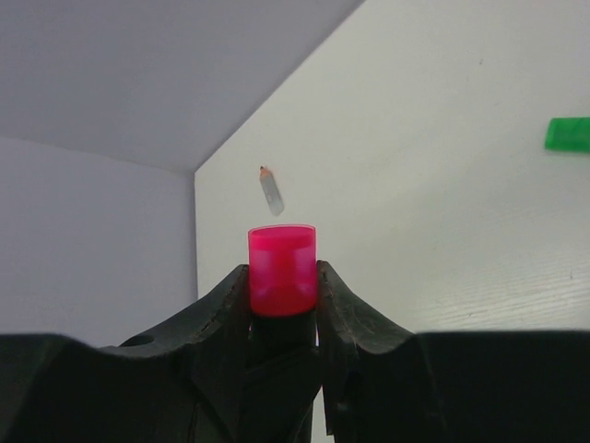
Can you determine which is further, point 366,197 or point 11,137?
point 11,137

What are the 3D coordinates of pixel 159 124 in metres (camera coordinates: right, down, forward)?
(-0.258, -0.188, 0.684)

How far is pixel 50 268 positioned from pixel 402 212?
23.64 inches

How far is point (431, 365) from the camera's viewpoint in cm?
3.3

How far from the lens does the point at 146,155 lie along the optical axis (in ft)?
2.532

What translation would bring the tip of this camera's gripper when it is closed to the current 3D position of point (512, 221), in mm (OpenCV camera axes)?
(192, -22, 163)

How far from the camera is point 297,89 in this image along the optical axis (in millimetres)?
591

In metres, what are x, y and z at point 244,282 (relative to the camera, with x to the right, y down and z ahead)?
(-0.018, 0.020, 0.127)

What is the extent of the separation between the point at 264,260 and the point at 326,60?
48.5 cm

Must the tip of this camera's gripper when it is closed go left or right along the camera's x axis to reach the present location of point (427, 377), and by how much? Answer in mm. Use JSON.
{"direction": "right", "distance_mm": 17}

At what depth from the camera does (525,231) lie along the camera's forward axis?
0.303 meters

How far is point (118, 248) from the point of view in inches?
28.17

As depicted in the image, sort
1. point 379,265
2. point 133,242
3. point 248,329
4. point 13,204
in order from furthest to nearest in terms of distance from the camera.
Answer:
point 133,242 > point 13,204 > point 379,265 > point 248,329

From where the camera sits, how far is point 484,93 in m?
0.348

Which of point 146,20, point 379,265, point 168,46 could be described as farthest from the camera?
point 168,46

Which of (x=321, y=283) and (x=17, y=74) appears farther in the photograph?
(x=17, y=74)

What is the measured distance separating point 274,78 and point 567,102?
1.442 ft

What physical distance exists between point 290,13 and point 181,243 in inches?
20.34

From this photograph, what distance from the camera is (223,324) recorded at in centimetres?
8.8

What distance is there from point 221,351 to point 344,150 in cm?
44.5

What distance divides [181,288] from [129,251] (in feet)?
0.422

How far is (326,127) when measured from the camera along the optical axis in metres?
0.520

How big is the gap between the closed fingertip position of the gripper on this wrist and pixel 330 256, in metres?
0.333

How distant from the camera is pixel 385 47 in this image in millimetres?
455

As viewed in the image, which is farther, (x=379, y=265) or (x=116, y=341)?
(x=116, y=341)

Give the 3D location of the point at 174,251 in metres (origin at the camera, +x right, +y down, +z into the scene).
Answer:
(-0.265, 0.059, 0.789)

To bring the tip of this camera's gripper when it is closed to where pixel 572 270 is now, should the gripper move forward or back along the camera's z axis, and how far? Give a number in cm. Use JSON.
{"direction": "forward", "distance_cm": 12.5}
